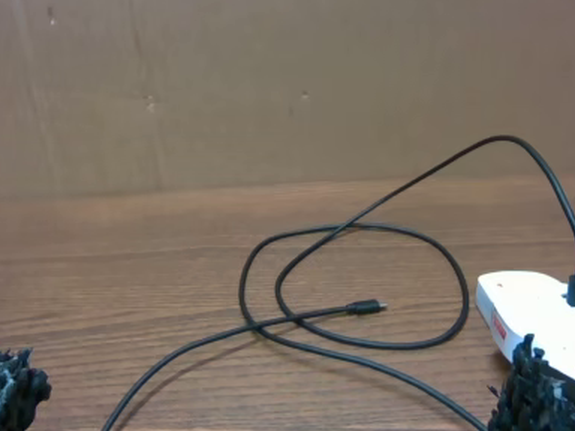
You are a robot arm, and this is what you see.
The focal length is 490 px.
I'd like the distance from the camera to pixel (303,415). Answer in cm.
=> 31.1
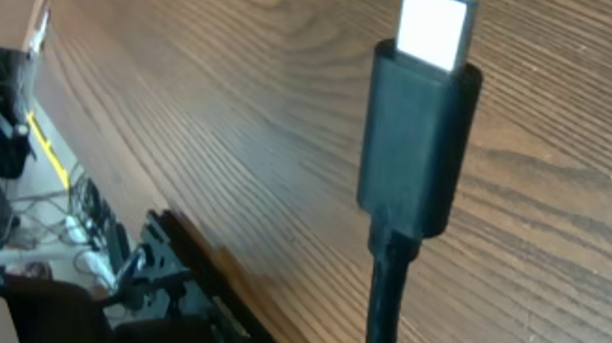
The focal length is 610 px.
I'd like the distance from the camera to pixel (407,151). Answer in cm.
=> 8.4
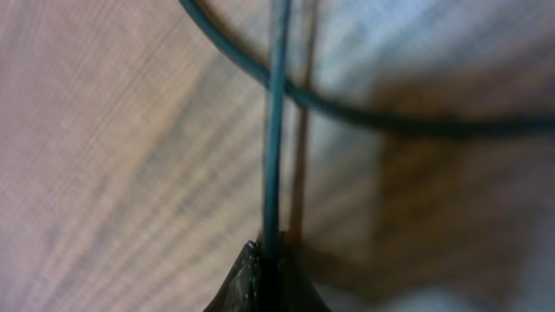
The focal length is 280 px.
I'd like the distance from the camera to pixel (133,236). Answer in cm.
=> 13.1
